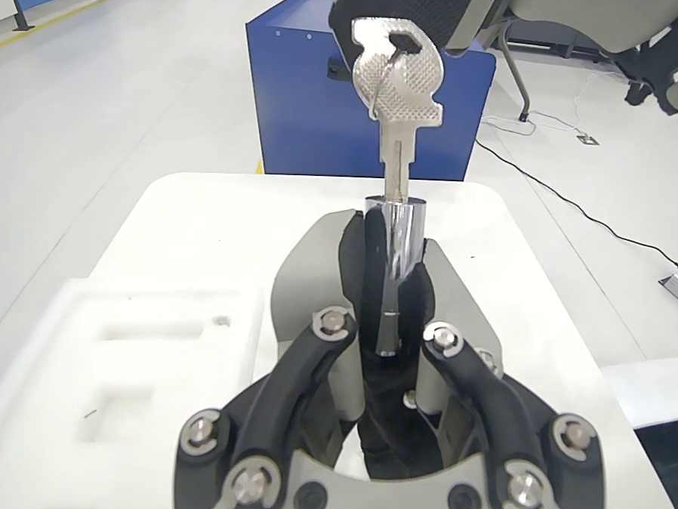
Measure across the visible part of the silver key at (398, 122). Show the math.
Actual size: about 5.4 cm
Edges: (397, 19), (400, 201)
Size in the image = sqrt((400 - 397)^2 + (201 - 19)^2) = 182 px
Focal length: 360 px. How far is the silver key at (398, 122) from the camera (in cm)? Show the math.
Depth = focal length * actual size / size in the image = 360 * 5.4 / 182 = 10.7 cm
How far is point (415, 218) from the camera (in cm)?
11.5
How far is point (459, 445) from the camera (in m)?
0.078
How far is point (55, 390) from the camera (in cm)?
29.8
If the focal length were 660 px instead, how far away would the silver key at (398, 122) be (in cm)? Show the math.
Depth = focal length * actual size / size in the image = 660 * 5.4 / 182 = 19.6 cm
